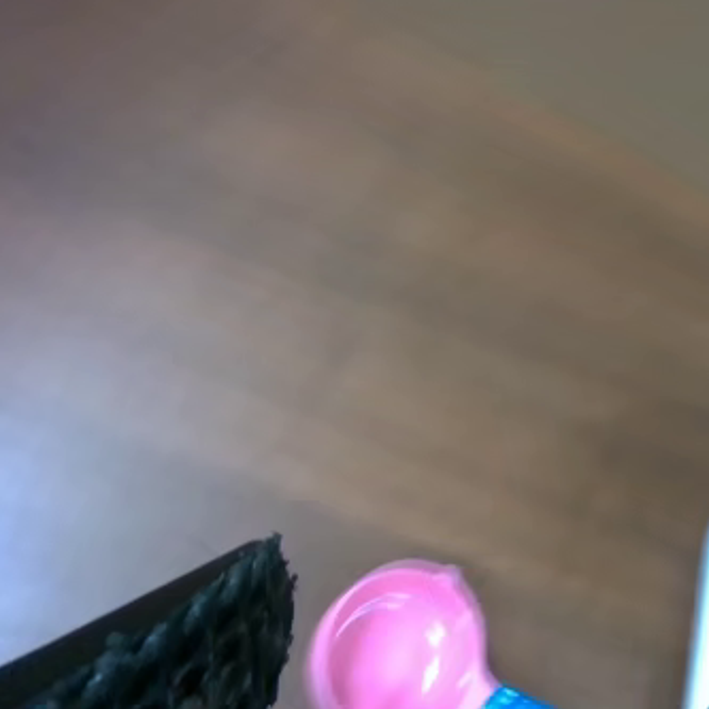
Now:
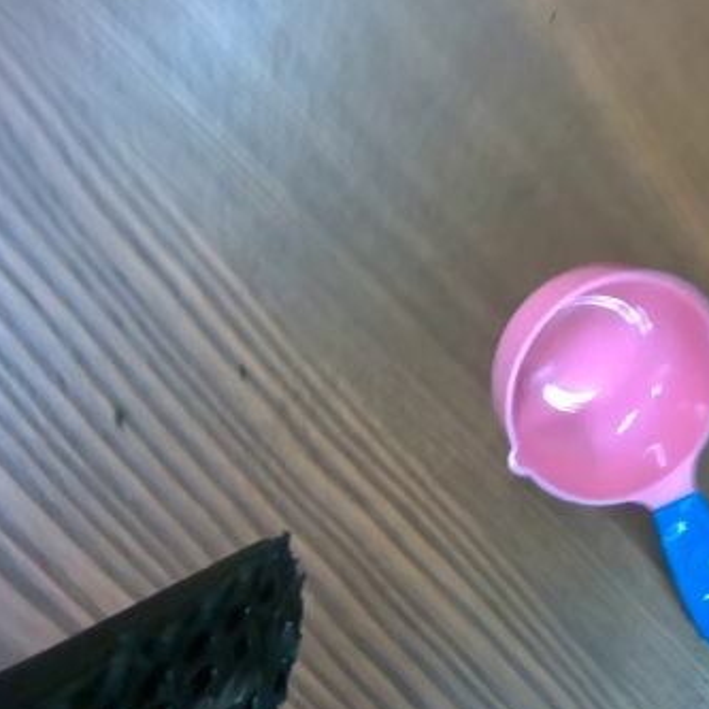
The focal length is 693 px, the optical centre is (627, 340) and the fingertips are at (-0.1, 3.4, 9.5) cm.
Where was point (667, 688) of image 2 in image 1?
out of view
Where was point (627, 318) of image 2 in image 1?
[389, 604]
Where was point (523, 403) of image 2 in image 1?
[352, 704]
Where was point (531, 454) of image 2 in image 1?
out of view
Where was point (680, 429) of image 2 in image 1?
[464, 648]
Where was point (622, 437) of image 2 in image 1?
[436, 685]
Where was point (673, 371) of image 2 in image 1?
[441, 616]
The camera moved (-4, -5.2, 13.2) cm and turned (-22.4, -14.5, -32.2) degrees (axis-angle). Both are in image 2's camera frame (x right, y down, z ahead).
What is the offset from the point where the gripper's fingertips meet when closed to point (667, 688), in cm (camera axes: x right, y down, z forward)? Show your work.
Match in image 1: out of view, so can't triangulate
Depth ≈ 26.1 cm
Right of the camera = (x − centre x) × depth / focal length = (667 − 627) × 26.1 / 693 = 1.5 cm
Down from the camera = (y − centre y) × depth / focal length = (688 − 340) × 26.1 / 693 = 13.1 cm
From the fingertips = (right, down, depth) − fingertips = (1.5, 13.1, 26.1) − (-0.1, 3.4, 9.5) = (1.6, 9.7, 16.6) cm
Between the fingers? no
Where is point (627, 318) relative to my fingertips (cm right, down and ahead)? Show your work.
Match in image 1: (389, 604)
Lens distortion: small
Corrected for the turn = (389, 604) rotated by (22.4, 14.5, 32.2) degrees = (550, 223)
Shift in y = 223 − 318 = -95 px
Pixels from centre = 223 − 340 = -117 px
Depth = (focal length × move down − pixels from centre × move ahead) / shift = (693 × (-5.2) − (-117) × 13.2) / (-95) = (-3603.6 − (-1544.4)) / (-95) = -2059.2 / (-95) = 21.7 cm
Right of the camera = (x − centre x) × depth / focal length = (627 − 627) × 21.7 / 693 = 0.0 cm
Down from the camera = (y − centre y) × depth / focal length = (318 − 340) × 21.7 / 693 = -0.7 cm
From the fingertips = (right, down, depth) − fingertips = (0.0, -0.7, 21.7) − (-0.1, 3.4, 9.5) = (0.1, -4.1, 12.2) cm
Between the fingers? no
